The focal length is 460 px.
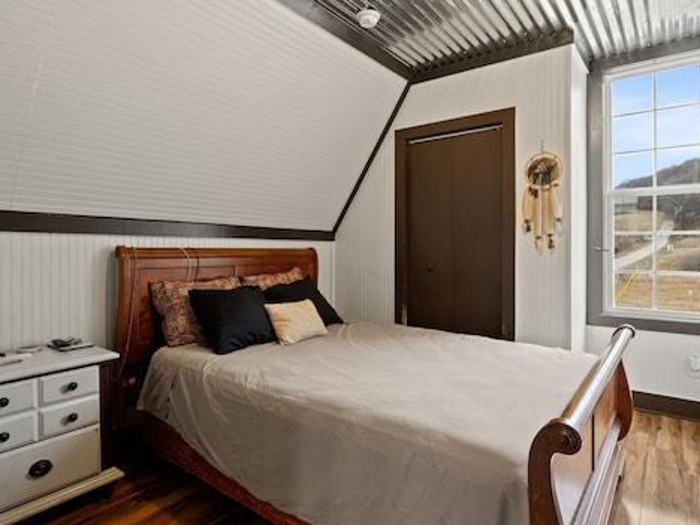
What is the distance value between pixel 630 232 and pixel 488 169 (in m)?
1.19

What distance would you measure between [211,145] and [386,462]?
2.18 metres

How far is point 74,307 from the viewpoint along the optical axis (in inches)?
102

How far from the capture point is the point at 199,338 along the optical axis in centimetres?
277

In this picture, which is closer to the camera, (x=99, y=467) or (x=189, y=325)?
(x=99, y=467)

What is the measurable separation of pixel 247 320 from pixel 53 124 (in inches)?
56.3

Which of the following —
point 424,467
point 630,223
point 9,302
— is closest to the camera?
point 424,467

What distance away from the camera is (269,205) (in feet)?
11.8

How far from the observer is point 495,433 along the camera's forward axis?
149 cm

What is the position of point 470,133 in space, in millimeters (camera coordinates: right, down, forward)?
(930, -1002, 3558)

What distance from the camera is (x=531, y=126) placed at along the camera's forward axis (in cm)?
326

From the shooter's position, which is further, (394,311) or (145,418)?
(394,311)

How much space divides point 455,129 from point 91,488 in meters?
3.27

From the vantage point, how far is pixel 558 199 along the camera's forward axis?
10.3 ft

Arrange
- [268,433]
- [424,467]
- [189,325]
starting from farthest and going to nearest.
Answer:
[189,325] → [268,433] → [424,467]

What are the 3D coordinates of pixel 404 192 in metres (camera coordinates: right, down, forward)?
(0.46, -0.60, 3.89)

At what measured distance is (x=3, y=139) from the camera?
6.84 feet

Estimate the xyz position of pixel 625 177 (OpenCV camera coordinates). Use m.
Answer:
(2.10, -0.65, 3.55)

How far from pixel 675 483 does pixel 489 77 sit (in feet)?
9.13

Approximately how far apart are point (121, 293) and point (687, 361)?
380 centimetres

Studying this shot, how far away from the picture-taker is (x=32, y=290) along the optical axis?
94.4 inches

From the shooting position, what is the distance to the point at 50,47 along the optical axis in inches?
76.4

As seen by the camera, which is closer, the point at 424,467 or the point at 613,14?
the point at 424,467
